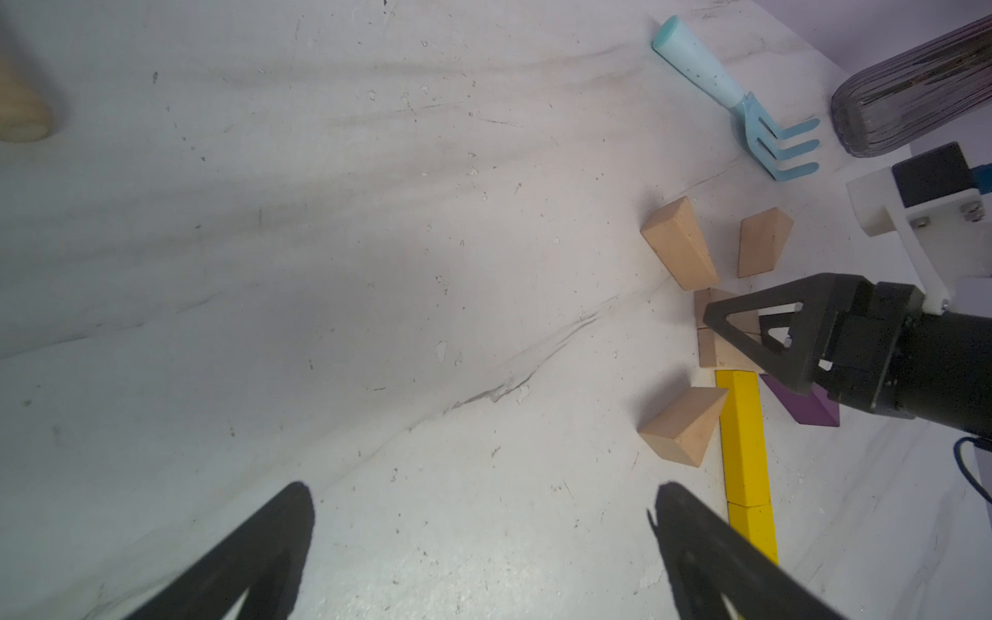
**Question:** my fingertips and the tan rectangular block at (721,356): how far apart? Round it.
**Answer:** Approx. 25 centimetres.

**Question:** Which way is the light-blue toy rake, left or right of the gripper jaws?
**Answer:** Right.

**Question:** Is the light-blue toy rake still farther away than 20 centimetres along the line the tool tip is pointing? True or false?
**Answer:** True.

**Question:** In the gripper's own coordinates, how far up or down is the light-blue toy rake from its approach axis? Round it.
**Answer:** 14 centimetres up.

